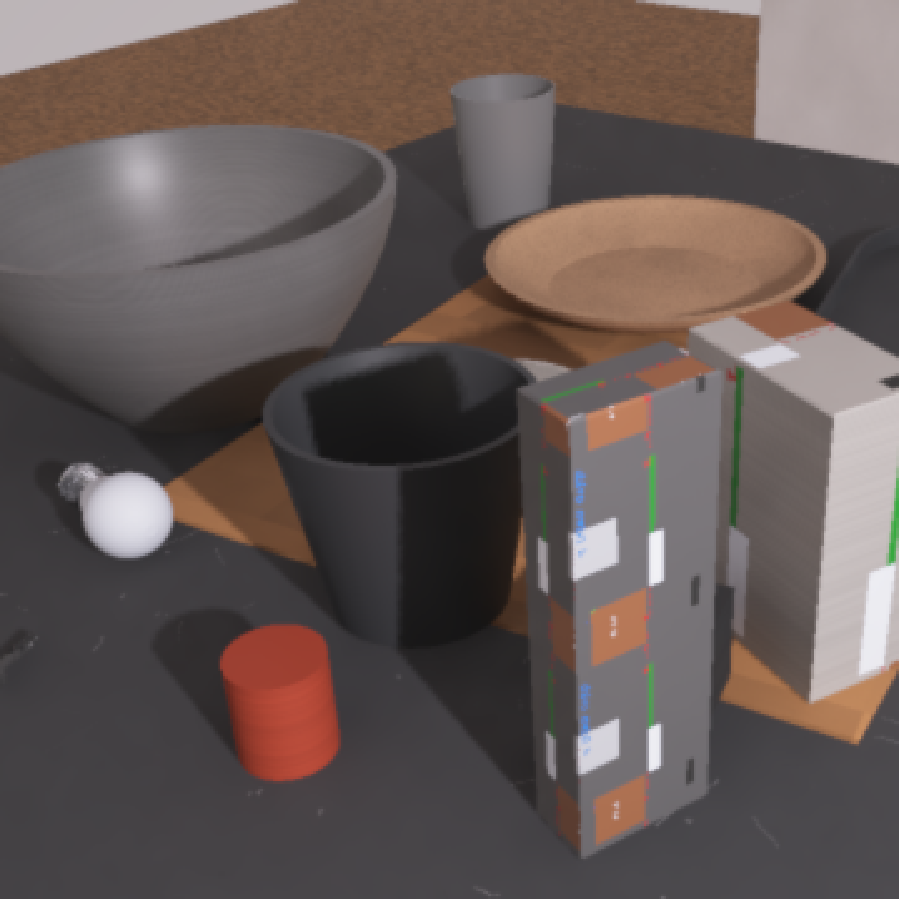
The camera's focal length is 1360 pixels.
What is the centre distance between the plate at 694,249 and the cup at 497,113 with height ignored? ~14.2 cm
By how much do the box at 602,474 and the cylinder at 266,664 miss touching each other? ~6.7 cm
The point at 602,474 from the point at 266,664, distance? ~13.5 cm
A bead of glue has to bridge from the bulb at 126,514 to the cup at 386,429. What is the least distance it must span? ~6.5 cm
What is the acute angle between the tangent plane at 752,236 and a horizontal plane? ~32 degrees
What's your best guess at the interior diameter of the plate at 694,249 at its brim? ~16.2 cm
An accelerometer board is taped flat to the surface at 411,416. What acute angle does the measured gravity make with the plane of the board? ~11 degrees
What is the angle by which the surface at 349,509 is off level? ~80 degrees
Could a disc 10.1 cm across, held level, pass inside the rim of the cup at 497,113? no
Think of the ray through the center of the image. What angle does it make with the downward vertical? ~61 degrees
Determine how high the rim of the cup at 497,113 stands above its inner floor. ~7.3 cm
